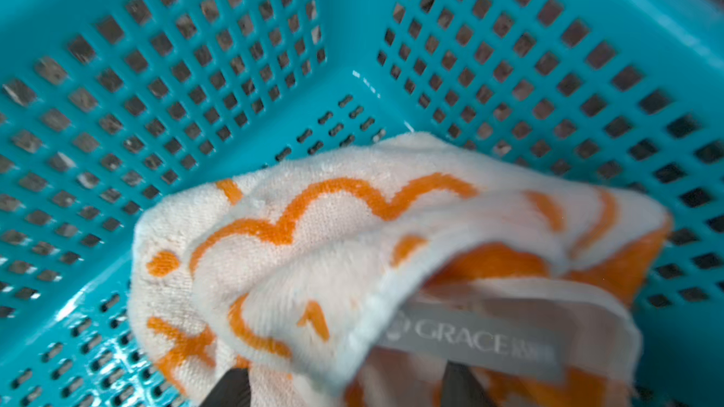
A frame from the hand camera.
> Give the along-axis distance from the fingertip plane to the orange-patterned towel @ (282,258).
I'd say 37 millimetres.
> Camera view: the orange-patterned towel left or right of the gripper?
My answer: left.
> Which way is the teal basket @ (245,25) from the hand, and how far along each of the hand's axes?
Travel 41 millimetres left, 72 millimetres up and 99 millimetres forward.
